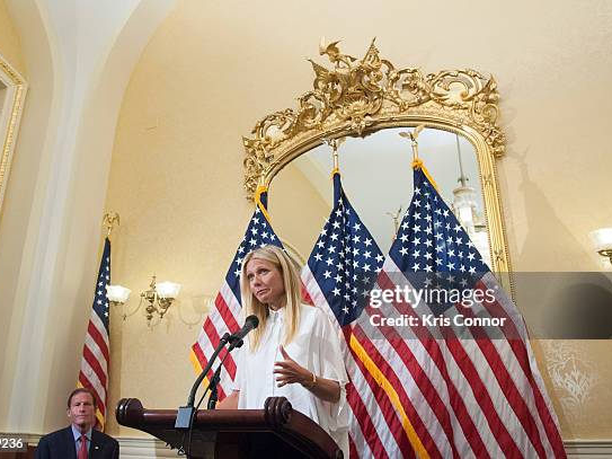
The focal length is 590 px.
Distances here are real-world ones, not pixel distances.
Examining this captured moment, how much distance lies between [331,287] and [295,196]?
2.73 feet

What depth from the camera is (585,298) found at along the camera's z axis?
127 inches

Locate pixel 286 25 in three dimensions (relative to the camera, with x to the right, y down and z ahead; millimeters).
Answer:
(-158, -1672, 4806)

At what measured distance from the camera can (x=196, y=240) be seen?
4332mm

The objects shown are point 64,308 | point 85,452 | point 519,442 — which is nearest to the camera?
point 519,442

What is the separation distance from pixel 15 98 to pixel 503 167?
13.0 feet

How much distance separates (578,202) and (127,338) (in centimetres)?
315

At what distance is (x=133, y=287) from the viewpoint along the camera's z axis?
4396 mm

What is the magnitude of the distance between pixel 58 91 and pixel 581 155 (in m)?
4.17

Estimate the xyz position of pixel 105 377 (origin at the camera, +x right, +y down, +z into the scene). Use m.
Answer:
(-1.40, 1.03, 4.07)

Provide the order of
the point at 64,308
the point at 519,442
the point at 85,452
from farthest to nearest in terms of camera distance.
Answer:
the point at 64,308
the point at 85,452
the point at 519,442

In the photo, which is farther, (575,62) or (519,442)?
(575,62)

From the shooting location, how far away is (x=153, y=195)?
4.68 m

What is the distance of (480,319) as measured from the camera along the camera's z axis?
3.19m

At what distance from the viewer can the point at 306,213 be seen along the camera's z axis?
3.95 metres

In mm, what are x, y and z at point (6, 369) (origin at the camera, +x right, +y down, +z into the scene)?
(-2150, 1002, 4164)

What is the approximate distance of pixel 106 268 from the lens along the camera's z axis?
4350mm

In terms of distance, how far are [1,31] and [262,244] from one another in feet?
10.3

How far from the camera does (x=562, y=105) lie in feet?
12.2

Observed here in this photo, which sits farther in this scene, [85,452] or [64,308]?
[64,308]

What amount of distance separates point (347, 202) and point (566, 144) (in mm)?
1375

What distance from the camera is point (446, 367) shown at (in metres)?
3.11

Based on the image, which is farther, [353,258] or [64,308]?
[64,308]
